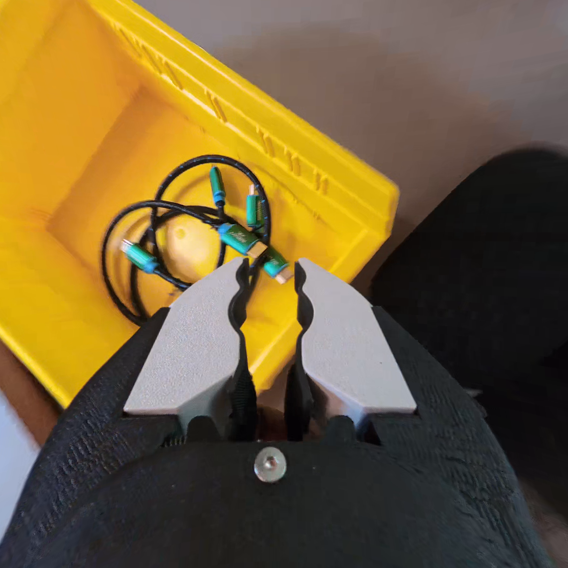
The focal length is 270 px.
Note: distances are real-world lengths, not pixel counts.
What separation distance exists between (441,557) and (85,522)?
0.180ft

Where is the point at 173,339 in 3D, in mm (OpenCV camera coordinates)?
(-34, 17, 80)

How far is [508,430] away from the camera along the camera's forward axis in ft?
0.771

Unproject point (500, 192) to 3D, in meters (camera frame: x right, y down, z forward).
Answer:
(0.157, -0.066, 0.200)

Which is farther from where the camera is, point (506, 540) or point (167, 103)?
point (167, 103)

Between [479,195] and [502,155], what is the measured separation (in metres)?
0.038

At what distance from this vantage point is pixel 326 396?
68 millimetres

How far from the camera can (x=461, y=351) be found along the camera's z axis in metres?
0.202

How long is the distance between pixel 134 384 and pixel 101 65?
0.965 ft

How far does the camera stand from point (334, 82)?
237mm

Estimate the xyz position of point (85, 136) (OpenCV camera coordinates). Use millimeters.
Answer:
(-194, -144, 251)

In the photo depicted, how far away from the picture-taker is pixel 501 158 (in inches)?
8.07

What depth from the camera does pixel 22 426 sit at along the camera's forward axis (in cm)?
24.2

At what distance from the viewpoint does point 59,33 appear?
192 millimetres

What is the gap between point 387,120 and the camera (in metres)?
0.231

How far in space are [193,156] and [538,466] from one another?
15.86 inches

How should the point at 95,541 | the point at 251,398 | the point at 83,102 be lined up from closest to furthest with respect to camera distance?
the point at 95,541
the point at 251,398
the point at 83,102

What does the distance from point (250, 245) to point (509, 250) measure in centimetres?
18.8

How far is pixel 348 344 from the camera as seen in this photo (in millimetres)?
80

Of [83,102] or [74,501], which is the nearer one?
[74,501]

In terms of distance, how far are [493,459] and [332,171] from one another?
13.9cm

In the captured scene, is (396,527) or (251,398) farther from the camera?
(251,398)

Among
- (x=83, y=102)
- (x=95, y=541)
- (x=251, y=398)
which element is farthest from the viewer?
(x=83, y=102)
